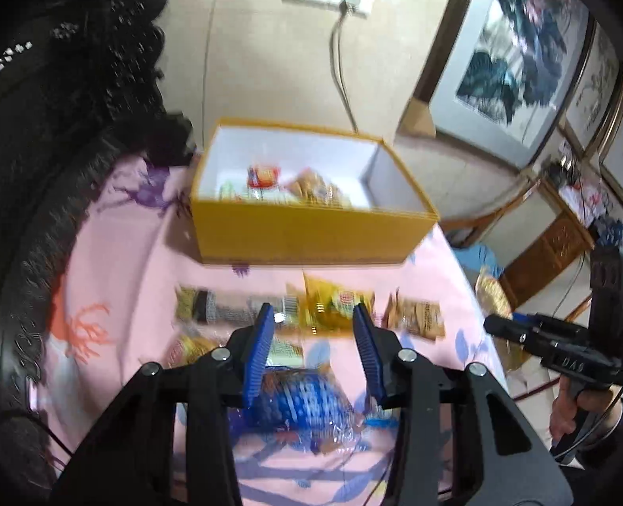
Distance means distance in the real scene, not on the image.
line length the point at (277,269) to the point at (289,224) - 88 mm
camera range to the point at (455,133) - 523 mm
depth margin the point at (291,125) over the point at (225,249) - 96 mm
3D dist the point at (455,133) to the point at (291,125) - 464 mm
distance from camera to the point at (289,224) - 275 mm
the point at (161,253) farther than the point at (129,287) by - 39 mm
